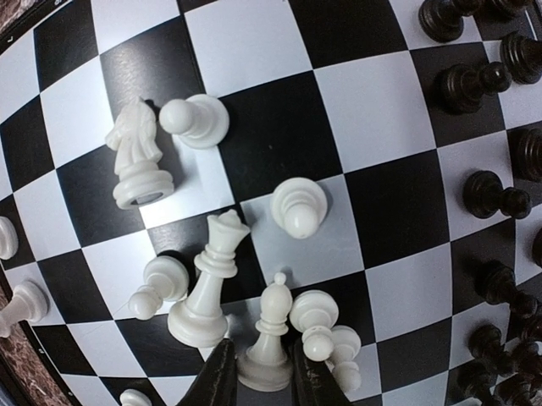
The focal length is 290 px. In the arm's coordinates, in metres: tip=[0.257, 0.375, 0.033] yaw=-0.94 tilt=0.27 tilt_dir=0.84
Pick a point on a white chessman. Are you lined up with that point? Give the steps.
White chessman: at (264, 365)
Spot straight below the gripper: (264, 351)
Offset right in the image ≈ 0.001 m
Offset up in the image ≈ 0.005 m, ignoring height (the point only appears below the landing spot because of the viewpoint)
Image right, in the arm's axes = (cos(yaw), sin(yaw)) = (cos(-0.94), sin(-0.94)) = (0.590, -0.808)
Image up, in the arm's axes = (-sin(yaw), cos(yaw)) = (0.808, 0.590)
Move = offset right × image right + offset up × image up = 0.001 × (0.590, -0.808) + 0.005 × (0.808, 0.590) = (0.005, 0.002) m
New position = tip + move = (0.257, 0.375) + (0.005, 0.002) = (0.262, 0.377) m
Length of the move = √(0.005² + 0.002²) = 0.005 m
Lined up (within 0.02 m)? 0.005 < 0.02, so yes
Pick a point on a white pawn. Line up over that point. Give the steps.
White pawn: at (166, 278)
Spot straight below the gripper: (264, 351)
Offset right in the image ≈ -0.030 m
Offset up in the image ≈ 0.030 m
Image right, in the arm's axes = (cos(yaw), sin(yaw)) = (cos(-0.94), sin(-0.94)) = (0.590, -0.808)
Image up, in the arm's axes = (-sin(yaw), cos(yaw)) = (0.808, 0.590)
Move = offset right × image right + offset up × image up = -0.030 × (0.590, -0.808) + 0.030 × (0.808, 0.590) = (0.007, 0.042) m
New position = tip + move = (0.257, 0.375) + (0.007, 0.042) = (0.264, 0.417) m
Length of the move = √(0.007² + 0.042²) = 0.043 m
Lined up to begin with (within 0.02 m)? 0.043 ≥ 0.02, so no
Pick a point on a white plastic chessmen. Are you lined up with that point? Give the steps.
White plastic chessmen: at (196, 320)
Spot straight below the gripper: (264, 351)
Offset right in the image ≈ -0.019 m
Offset up in the image ≈ 0.020 m
Image right, in the arm's axes = (cos(yaw), sin(yaw)) = (cos(-0.94), sin(-0.94)) = (0.590, -0.808)
Image up, in the arm's axes = (-sin(yaw), cos(yaw)) = (0.808, 0.590)
Move = offset right × image right + offset up × image up = -0.019 × (0.590, -0.808) + 0.020 × (0.808, 0.590) = (0.005, 0.027) m
New position = tip + move = (0.257, 0.375) + (0.005, 0.027) = (0.262, 0.402) m
Length of the move = √(0.005² + 0.027²) = 0.027 m
Lined up (within 0.02 m)? 0.027 ≥ 0.02, so no
